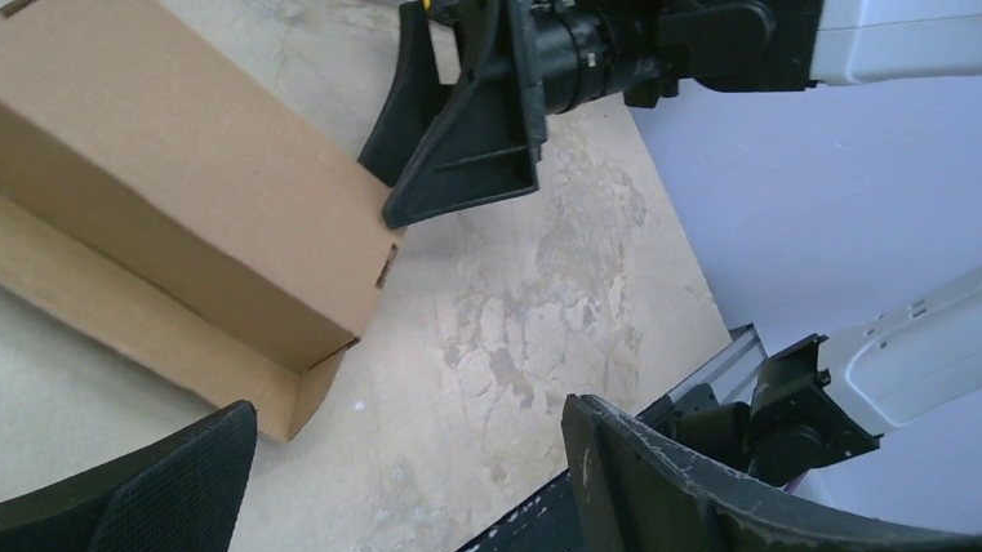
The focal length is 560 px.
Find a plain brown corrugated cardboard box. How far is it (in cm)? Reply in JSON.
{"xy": [110, 173], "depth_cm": 20.7}
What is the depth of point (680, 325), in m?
0.589
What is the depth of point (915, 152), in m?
0.557
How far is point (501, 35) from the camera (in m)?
0.254
